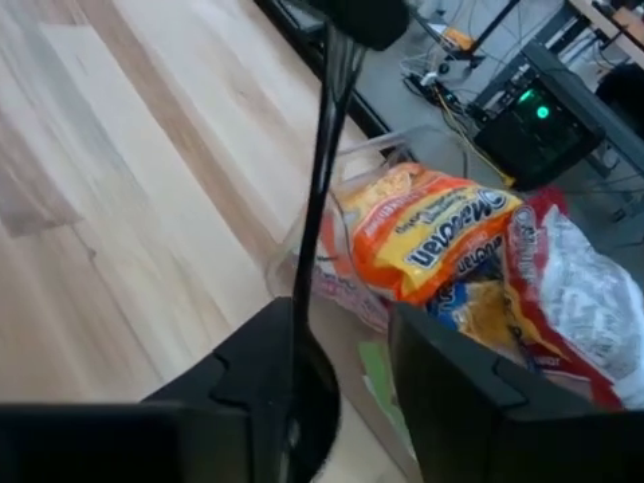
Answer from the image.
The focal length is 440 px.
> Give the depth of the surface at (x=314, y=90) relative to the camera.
49.3 cm
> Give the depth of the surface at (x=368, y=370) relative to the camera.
29.3 cm
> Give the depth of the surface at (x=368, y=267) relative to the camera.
25.7 cm
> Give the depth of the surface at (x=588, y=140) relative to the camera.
242.8 cm
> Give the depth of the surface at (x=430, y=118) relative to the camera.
265.2 cm
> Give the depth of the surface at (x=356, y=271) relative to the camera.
26.4 cm
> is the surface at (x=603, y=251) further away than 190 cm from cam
Yes
